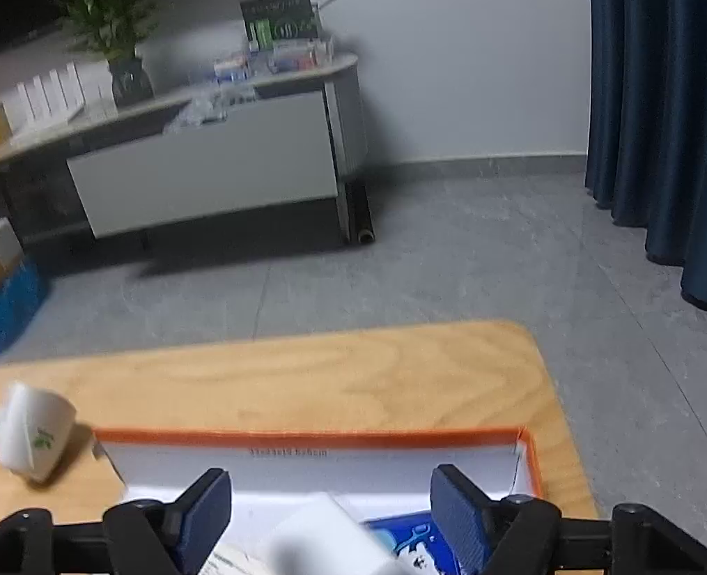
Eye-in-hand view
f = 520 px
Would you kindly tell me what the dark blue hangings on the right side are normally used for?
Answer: Curtains are normally used to cover a window to block light and give privacy.
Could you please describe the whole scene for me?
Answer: The photo shows an indoor room with a tabletop in the foreground, where a white cup lies near an open white box with orange edges, and dark gripper fingers reach in from the bottom. Behind it, a low cabinet holding a plant in a vase and various small items stands against a pale wall. Dark blue curtains hang on the right above a grey tiled floor.
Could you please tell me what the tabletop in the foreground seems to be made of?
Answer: Light-coloured wood
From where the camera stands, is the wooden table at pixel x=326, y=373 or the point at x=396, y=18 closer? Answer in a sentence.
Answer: For the wooden table at pixel x=326, y=373 versus the point at x=396, y=18, closer to the camera is the wooden table at pixel x=326, y=373.
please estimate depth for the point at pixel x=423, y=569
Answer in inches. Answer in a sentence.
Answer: The point at pixel x=423, y=569 sits 7.3 inches from the camera.
